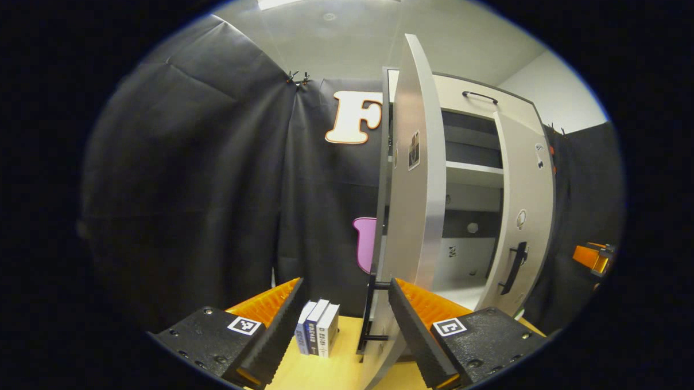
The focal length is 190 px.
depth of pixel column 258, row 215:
51.7 centimeters.
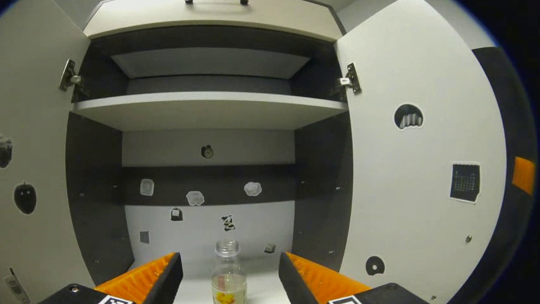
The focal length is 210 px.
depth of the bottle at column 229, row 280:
23.5 centimeters.
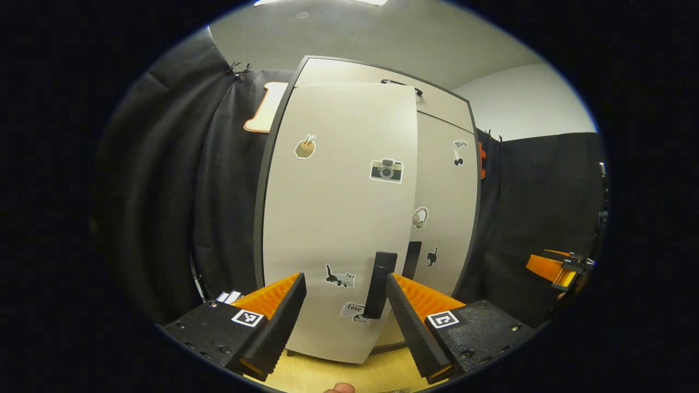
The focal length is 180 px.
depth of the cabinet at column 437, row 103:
35.2 centimeters.
